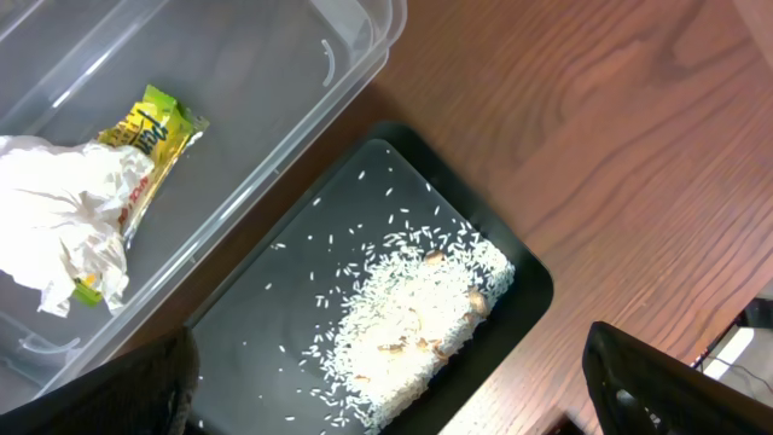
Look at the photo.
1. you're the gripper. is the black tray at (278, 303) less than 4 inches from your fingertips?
no
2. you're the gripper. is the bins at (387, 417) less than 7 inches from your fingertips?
no
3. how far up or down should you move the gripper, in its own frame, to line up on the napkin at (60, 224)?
down: 0.9 inches
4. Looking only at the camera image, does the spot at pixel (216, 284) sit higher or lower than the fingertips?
higher
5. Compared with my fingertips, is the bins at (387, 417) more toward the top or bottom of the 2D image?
bottom
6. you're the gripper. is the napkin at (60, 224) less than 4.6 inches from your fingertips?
no
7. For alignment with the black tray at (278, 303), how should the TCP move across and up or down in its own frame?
left: 3.1 inches, down: 4.2 inches
